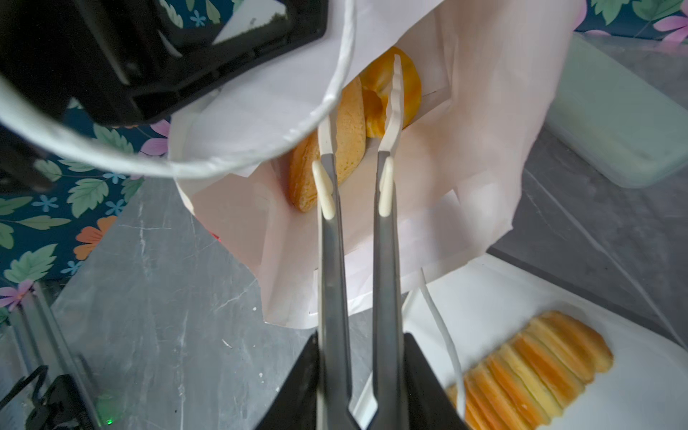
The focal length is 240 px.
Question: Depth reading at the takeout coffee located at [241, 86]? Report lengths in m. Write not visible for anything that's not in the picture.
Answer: not visible

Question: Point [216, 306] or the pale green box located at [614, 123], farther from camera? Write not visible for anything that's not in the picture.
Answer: point [216, 306]

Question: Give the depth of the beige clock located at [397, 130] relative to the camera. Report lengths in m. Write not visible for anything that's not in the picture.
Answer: not visible

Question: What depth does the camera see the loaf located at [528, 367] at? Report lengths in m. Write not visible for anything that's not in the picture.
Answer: 0.190

